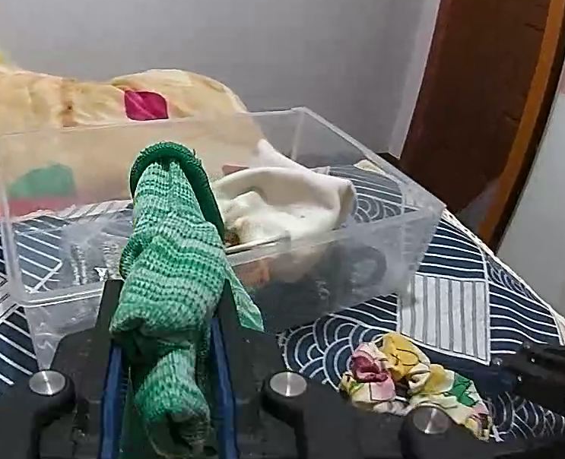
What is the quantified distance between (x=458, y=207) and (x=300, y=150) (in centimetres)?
203.2

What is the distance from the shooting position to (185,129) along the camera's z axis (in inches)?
13.39

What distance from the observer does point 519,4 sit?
1.760 metres

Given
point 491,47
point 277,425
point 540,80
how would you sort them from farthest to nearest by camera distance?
point 491,47 > point 540,80 > point 277,425

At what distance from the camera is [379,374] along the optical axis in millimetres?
244

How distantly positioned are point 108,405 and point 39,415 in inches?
0.51

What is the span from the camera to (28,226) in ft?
0.994

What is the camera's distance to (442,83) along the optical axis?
2.235 metres

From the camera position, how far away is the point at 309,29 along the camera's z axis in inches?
74.11

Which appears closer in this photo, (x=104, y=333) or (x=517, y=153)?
(x=104, y=333)

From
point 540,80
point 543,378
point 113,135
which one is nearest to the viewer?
point 543,378

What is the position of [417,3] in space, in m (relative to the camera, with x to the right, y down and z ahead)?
(0.764, -1.131, 2.176)

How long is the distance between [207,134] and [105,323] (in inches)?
10.84

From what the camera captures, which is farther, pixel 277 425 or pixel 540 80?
pixel 540 80

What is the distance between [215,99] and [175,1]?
825 millimetres

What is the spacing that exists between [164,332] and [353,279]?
202 mm

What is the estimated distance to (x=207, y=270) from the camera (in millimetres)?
109

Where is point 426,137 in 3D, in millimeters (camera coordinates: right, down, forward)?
(786, -464, 2384)

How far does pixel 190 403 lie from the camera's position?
0.293 feet

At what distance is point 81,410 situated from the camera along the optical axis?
0.237 feet

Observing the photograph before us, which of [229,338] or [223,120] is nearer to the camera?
[229,338]

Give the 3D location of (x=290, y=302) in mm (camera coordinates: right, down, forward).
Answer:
(5, 41, 263)

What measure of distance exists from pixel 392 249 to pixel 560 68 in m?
1.300
